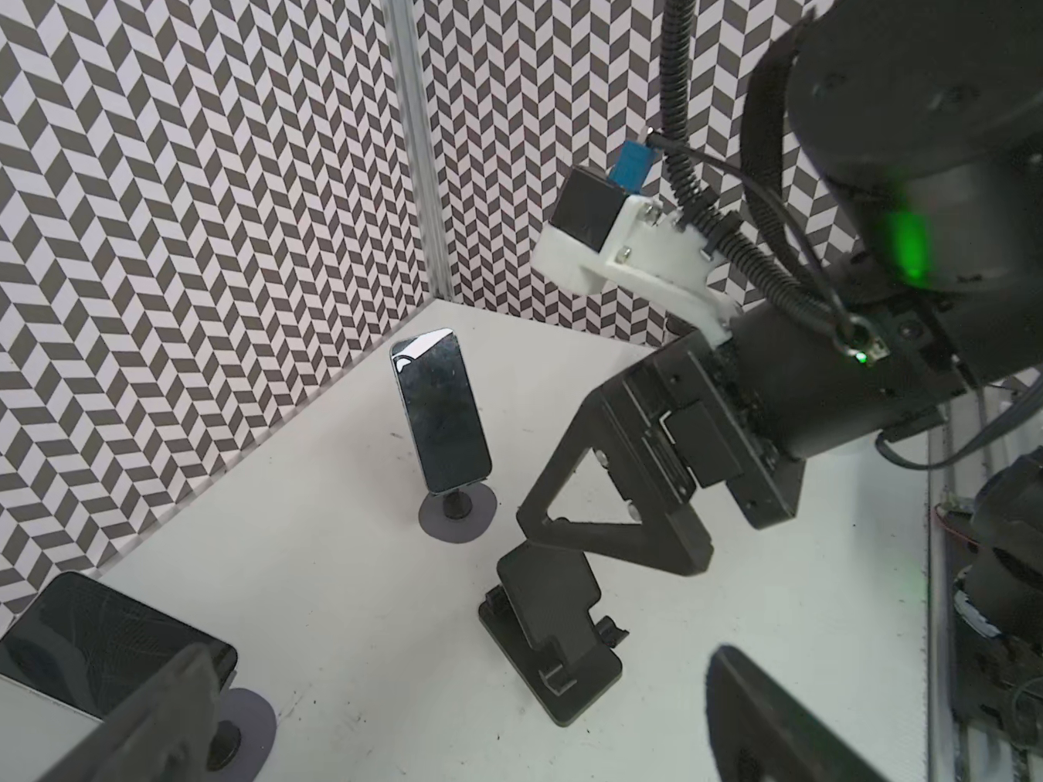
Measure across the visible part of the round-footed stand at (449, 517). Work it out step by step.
Physical size ≈ 8.4 cm
Edge pixels: (420, 525), (497, 505)
Size in pixels = √((497 − 420)² + (525 − 505)²) = 80 px
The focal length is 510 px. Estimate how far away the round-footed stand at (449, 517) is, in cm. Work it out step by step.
Distance from the camera = focal length × physical size / size in pixels = 510 × 8.4 / 80 = 53.5 cm
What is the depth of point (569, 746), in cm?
38.5
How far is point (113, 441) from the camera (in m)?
0.582
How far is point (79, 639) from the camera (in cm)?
36.3
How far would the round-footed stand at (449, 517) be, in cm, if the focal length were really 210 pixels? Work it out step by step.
Distance from the camera = focal length × physical size / size in pixels = 210 × 8.4 / 80 = 22.1 cm
